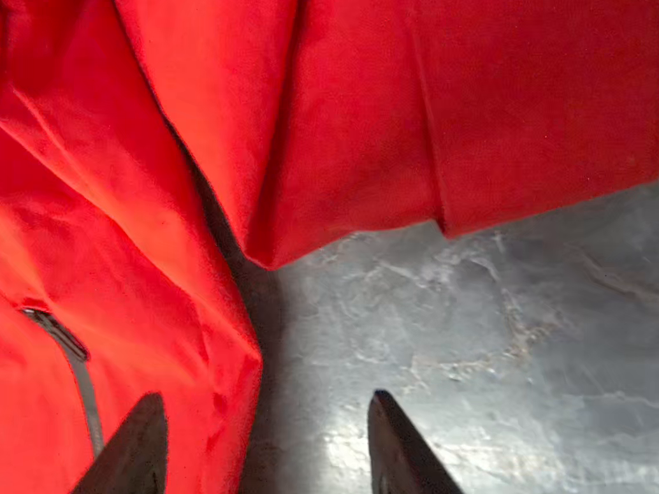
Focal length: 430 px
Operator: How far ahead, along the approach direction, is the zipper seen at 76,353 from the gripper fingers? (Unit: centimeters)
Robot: About 7.7 cm.
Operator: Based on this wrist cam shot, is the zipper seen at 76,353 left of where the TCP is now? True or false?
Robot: true
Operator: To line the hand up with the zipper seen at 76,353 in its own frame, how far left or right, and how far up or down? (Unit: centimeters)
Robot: Left 8.7 cm and down 6.1 cm.
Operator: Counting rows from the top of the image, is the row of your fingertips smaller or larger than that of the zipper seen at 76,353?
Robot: Larger.
